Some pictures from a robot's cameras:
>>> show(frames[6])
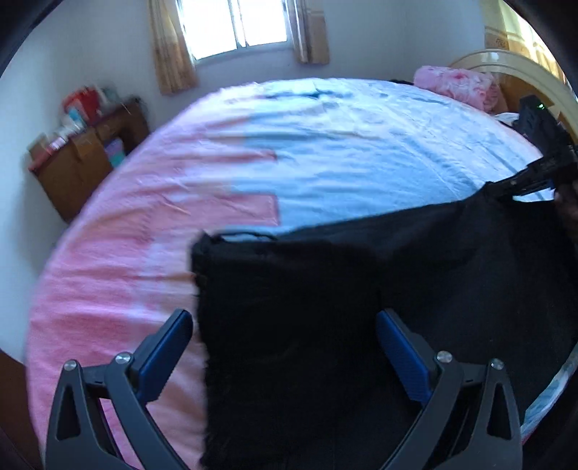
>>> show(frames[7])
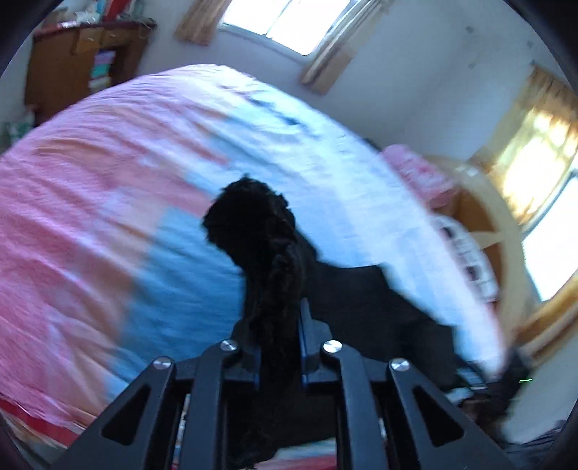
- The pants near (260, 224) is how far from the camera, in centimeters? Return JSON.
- {"estimate_cm": 11.0}
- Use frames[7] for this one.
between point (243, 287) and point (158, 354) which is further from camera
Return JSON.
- {"estimate": "point (243, 287)"}
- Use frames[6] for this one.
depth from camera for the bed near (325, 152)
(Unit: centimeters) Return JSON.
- {"estimate_cm": 27.6}
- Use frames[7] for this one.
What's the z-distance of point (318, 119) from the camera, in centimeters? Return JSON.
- {"estimate_cm": 102.7}
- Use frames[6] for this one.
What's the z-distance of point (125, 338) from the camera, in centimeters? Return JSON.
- {"estimate_cm": 12.2}
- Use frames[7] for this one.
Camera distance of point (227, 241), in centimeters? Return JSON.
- {"estimate_cm": 11.5}
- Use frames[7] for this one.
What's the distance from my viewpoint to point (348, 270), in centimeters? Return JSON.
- {"estimate_cm": 30.2}
